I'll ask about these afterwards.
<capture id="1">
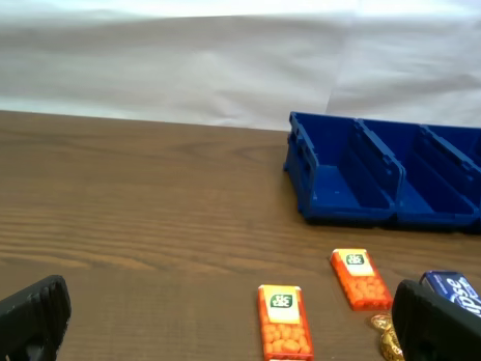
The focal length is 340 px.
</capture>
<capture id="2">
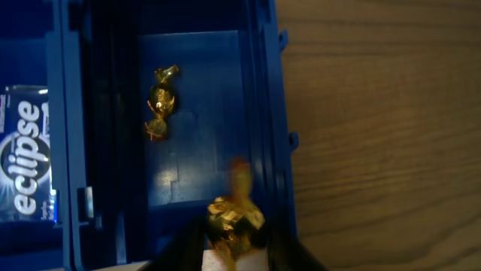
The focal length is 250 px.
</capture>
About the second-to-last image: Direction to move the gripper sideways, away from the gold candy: left.
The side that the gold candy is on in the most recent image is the left.
